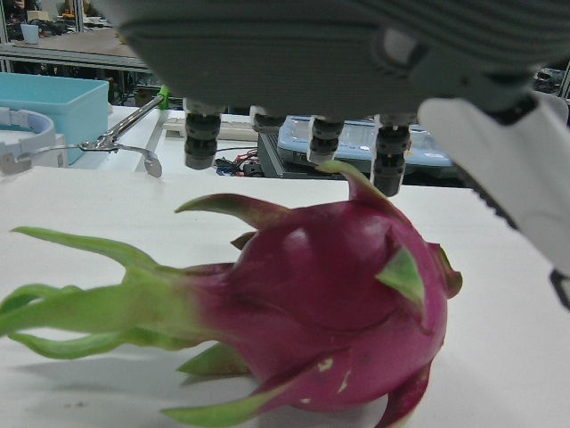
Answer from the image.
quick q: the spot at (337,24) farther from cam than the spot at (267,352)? nope
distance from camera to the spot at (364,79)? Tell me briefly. I'd say 0.09 metres.
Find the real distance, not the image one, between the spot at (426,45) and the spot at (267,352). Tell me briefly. I get 0.14 metres.
